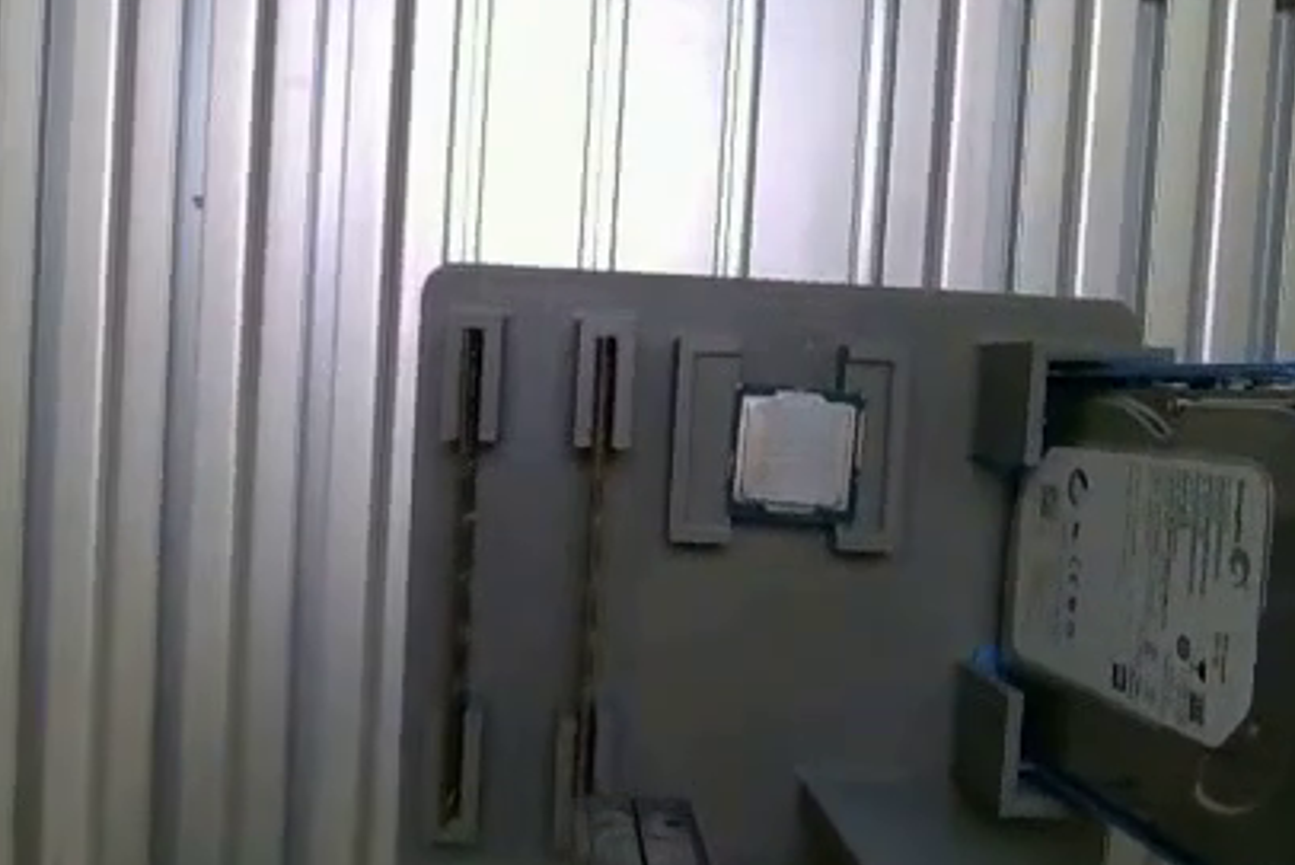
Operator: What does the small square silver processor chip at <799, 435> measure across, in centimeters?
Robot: 3.4 centimeters
